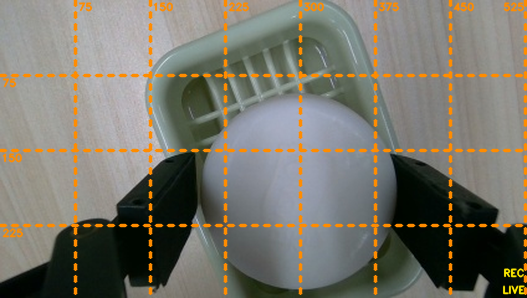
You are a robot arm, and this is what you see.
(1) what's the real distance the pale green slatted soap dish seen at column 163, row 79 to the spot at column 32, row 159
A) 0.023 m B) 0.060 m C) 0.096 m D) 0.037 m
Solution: C)
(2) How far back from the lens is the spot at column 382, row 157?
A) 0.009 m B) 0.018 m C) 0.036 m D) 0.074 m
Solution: D)
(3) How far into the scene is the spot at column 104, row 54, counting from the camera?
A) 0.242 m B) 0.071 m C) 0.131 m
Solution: C)
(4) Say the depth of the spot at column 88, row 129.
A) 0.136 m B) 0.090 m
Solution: A)
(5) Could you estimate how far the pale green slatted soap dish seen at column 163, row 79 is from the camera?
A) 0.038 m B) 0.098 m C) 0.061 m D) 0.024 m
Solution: B)
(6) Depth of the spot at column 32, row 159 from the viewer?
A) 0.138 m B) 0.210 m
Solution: A)
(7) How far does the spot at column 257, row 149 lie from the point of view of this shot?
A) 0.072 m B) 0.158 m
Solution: A)
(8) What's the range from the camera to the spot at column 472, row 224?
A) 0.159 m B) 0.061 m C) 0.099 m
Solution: B)
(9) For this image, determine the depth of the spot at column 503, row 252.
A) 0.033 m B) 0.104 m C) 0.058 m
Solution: C)
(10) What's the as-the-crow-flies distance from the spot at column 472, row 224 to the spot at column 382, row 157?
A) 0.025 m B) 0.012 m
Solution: A)
